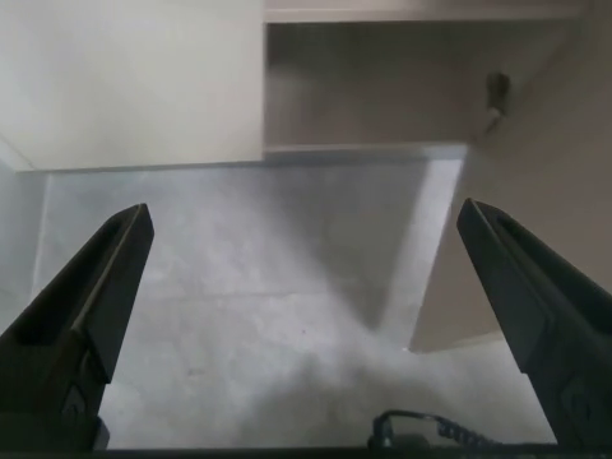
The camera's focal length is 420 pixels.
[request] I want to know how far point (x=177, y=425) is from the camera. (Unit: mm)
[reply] About 681 mm from the camera.
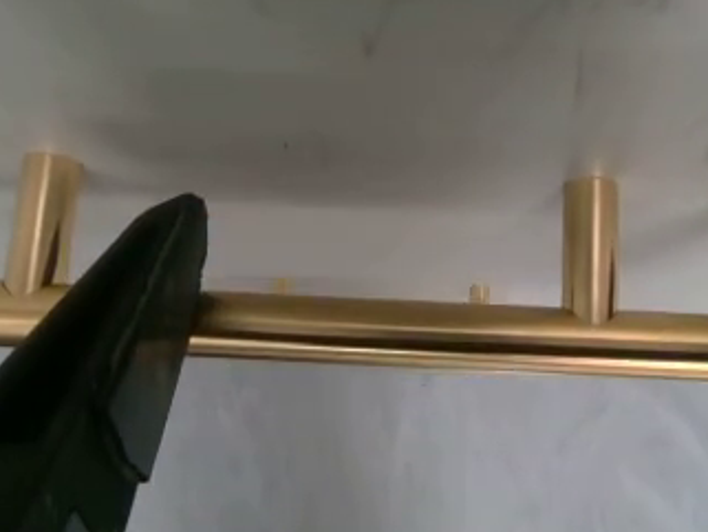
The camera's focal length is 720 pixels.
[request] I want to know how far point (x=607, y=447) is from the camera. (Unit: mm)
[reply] About 519 mm from the camera.
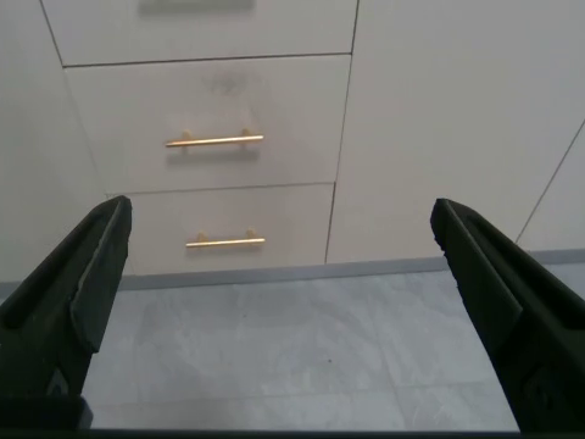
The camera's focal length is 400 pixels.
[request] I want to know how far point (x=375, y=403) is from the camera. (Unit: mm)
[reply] About 760 mm from the camera.
